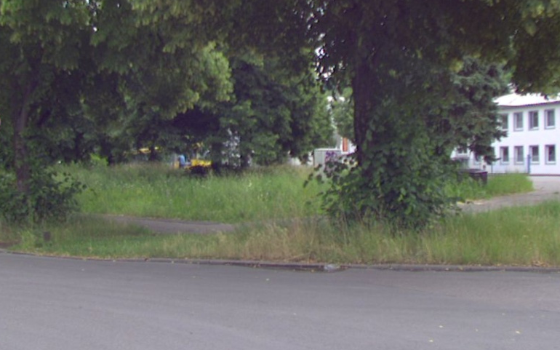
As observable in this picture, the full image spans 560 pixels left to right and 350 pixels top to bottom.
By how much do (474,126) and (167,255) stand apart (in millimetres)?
17609

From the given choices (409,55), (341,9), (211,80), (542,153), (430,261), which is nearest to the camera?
(430,261)

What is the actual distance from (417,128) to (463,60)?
4.01m

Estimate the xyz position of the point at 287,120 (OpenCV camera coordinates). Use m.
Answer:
(0.29, -2.37, 32.77)

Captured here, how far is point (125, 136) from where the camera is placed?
34.3 metres

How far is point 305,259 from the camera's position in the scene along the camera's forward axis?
39.3 ft

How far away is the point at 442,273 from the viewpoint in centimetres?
1104

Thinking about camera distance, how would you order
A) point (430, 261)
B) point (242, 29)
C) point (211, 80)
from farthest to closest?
point (211, 80) > point (242, 29) > point (430, 261)

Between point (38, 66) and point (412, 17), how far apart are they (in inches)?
367

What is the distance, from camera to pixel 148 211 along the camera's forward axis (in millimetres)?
23705

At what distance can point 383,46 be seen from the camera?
12845 millimetres

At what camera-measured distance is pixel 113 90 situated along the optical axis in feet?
67.0

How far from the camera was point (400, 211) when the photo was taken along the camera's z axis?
13.1 m

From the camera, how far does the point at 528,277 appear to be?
1043cm

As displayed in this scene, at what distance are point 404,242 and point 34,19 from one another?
27.9 feet

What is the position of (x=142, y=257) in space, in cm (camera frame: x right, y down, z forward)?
(-251, 145, 1296)

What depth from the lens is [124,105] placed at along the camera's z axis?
19.5 meters

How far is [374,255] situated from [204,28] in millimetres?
4849

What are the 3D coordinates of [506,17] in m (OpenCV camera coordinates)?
(3.93, -2.70, 13.29)

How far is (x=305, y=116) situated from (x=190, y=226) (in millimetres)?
15192

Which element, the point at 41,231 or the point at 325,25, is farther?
the point at 41,231

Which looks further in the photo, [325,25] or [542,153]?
[542,153]
